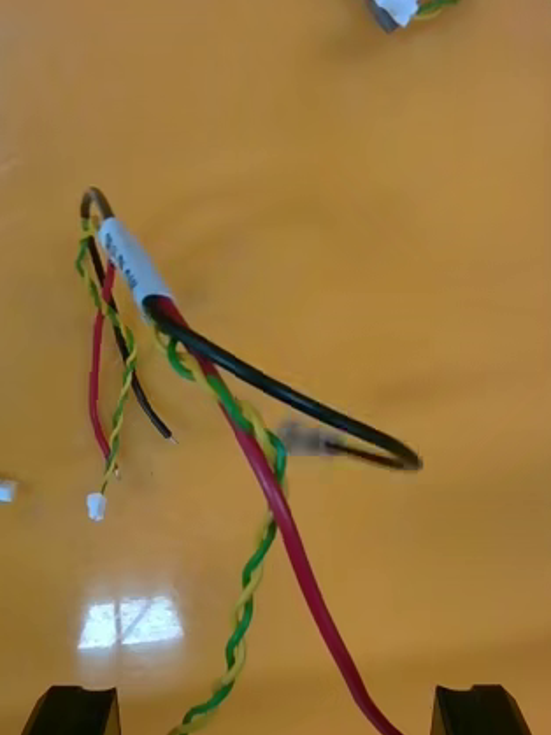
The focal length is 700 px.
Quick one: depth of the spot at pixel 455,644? 19.4cm
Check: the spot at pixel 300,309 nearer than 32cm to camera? Yes
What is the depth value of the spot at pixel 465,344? 16.4cm
